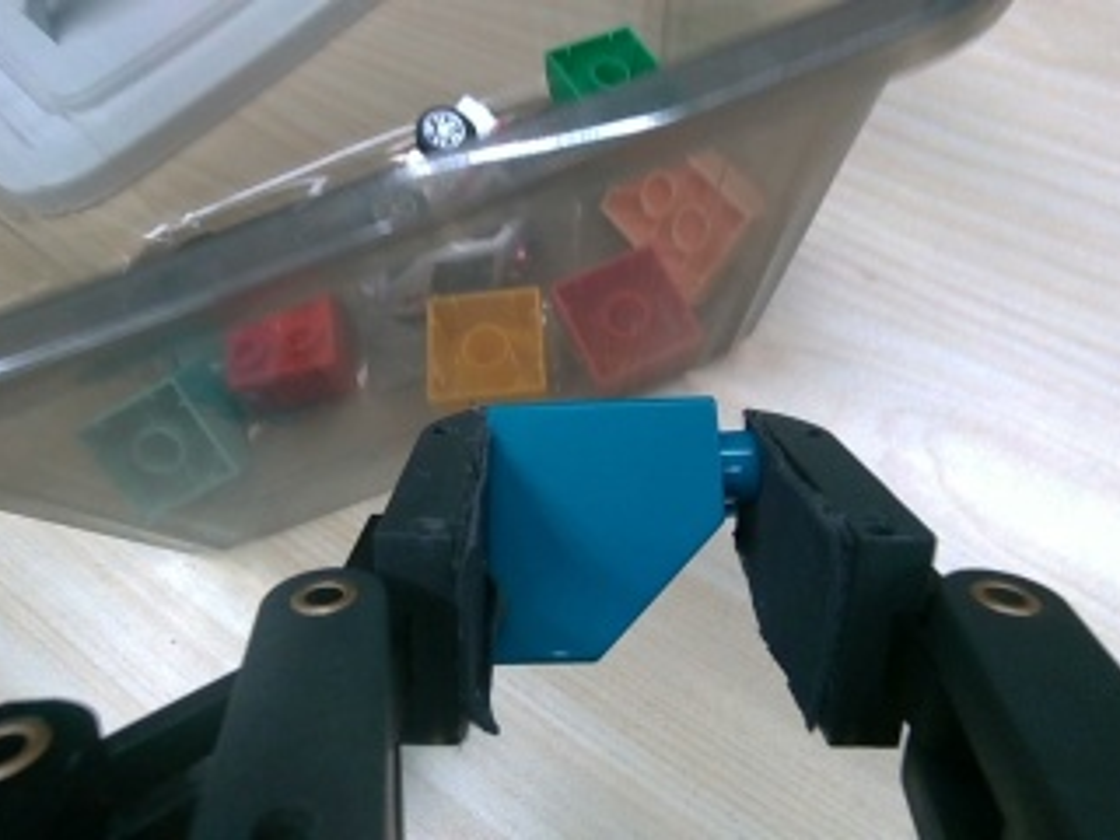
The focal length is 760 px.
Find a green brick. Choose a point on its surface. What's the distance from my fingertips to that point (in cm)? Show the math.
Where the fingertips would meet: at (615, 463), depth ≈ 11.2 cm
Green brick: at (589, 64), depth ≈ 24.5 cm
Ahead = object depth - fingertip depth = 24.5 - 11.2 = 13.3 cm
Right of the fingertips ≈ 0.2 cm
Down from the fingertips ≈ -12.1 cm
Distance = sqrt(ahead^2 + right^2 + down^2) = sqrt(13.3^2 + 0.2^2 + (-12.1)^2) = 18.0 cm
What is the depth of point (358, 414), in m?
0.166
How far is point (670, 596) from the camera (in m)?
0.204
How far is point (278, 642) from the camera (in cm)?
6.4
